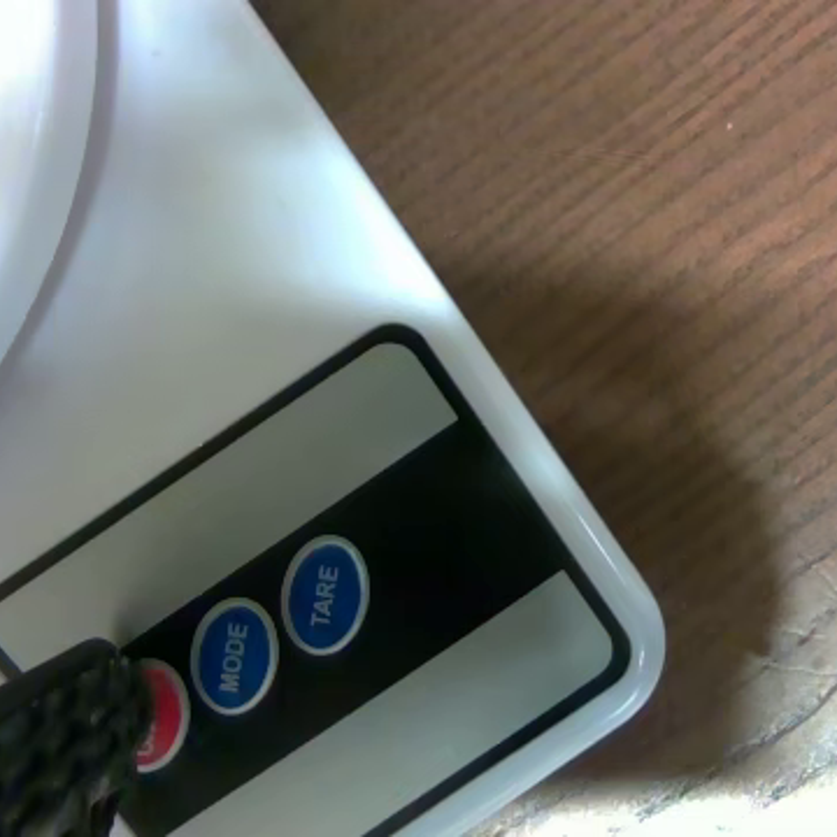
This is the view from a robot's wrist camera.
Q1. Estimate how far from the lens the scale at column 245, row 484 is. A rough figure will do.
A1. About 4 inches.

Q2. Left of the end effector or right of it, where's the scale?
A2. Left.

